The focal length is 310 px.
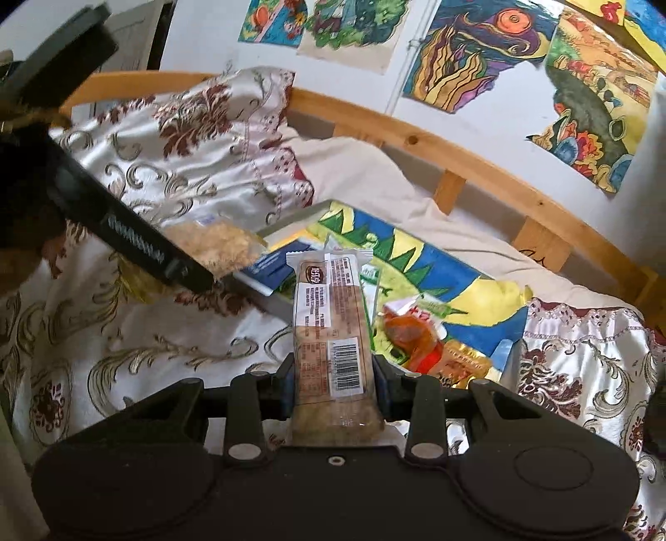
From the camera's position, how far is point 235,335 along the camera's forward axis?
0.29 m

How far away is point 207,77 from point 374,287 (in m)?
0.60

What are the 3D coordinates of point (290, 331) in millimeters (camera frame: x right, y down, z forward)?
(-49, 46, 324)

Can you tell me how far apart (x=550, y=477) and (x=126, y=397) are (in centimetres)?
26.4

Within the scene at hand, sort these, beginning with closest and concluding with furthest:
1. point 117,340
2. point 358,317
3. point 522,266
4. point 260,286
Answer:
point 358,317, point 117,340, point 260,286, point 522,266

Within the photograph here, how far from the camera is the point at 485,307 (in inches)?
16.49

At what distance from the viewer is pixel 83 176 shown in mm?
89

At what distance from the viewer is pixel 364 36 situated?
0.56 meters

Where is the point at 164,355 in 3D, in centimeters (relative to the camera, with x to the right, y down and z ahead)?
(-14.7, 5.8, 23.1)

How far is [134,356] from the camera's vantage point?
221mm

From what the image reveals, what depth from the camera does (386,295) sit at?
1.312 feet

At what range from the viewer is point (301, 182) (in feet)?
1.66

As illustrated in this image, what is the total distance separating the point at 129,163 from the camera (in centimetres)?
35.6

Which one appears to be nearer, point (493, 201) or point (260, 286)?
point (260, 286)

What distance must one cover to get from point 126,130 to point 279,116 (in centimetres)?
35.7

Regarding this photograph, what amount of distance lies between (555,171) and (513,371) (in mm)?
470

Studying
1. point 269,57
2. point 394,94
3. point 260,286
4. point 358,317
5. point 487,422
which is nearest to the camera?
point 487,422

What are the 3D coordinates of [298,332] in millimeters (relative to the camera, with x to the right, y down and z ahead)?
(-18, 21, 141)

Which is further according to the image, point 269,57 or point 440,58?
point 269,57

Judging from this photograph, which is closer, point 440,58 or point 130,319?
point 130,319

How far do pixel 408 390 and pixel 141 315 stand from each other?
258mm

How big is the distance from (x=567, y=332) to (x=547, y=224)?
229 millimetres

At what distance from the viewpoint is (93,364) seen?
183 millimetres
